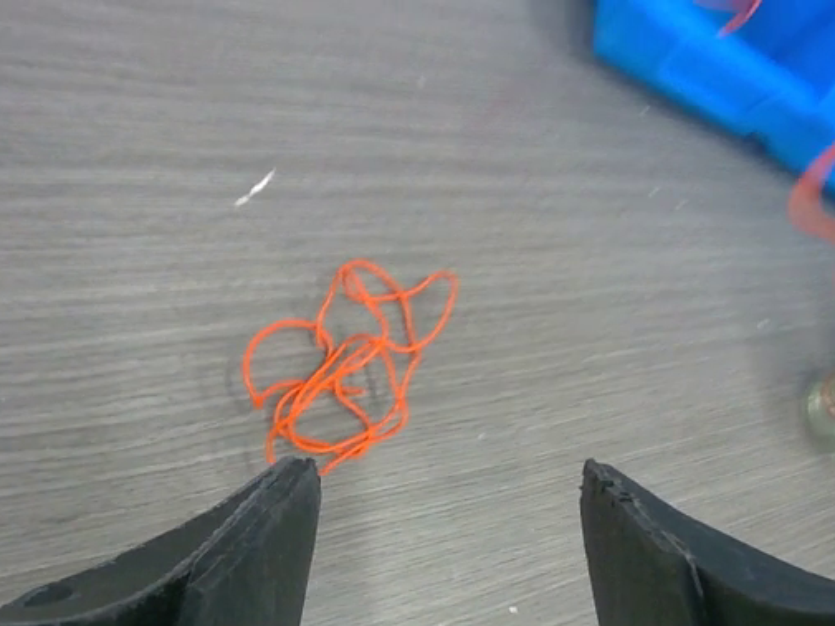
Prompt: please estimate depth for the blue bin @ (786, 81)
Response: 38.2 centimetres

Prompt: How far must the arm move sideways so the gripper is aligned with the blue bin?
Response: Right: 19.8 centimetres

